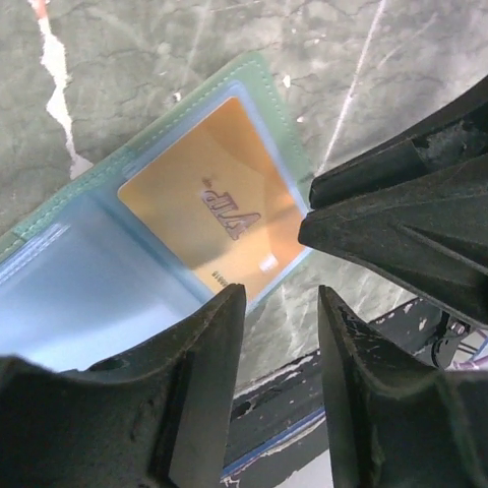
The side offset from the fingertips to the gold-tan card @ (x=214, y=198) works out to 3.4 centimeters left.
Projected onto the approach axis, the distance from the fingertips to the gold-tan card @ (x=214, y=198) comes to 3.3 centimeters.
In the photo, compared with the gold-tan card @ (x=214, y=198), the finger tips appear lower.
